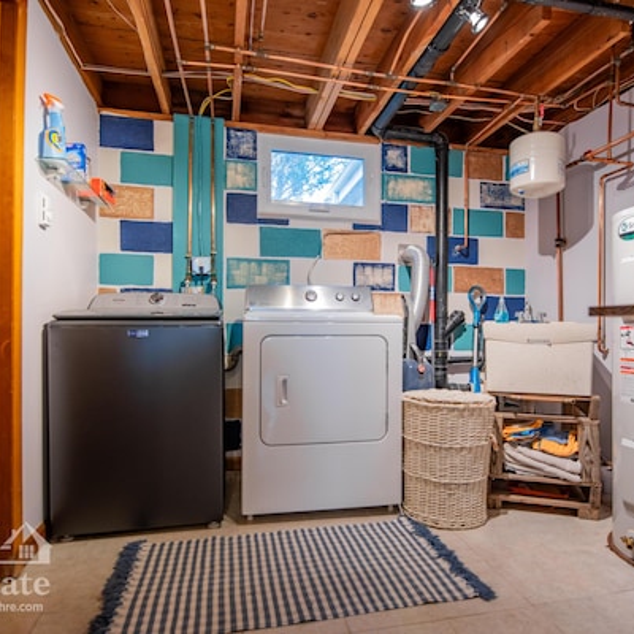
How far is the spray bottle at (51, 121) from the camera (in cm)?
183.6
